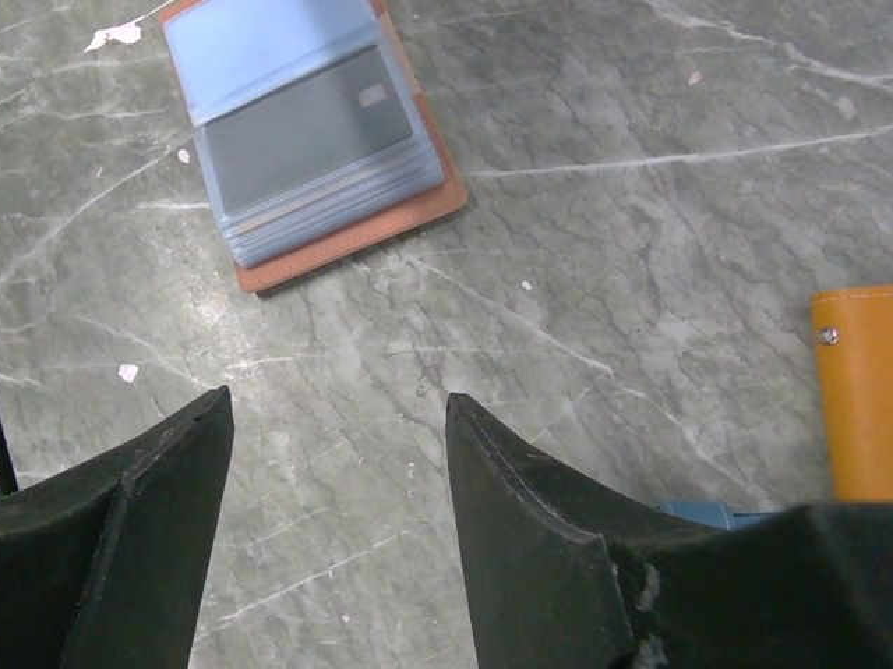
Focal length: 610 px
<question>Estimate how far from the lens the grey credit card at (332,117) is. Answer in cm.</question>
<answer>25.5 cm</answer>
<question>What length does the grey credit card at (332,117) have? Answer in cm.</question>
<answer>8.4 cm</answer>
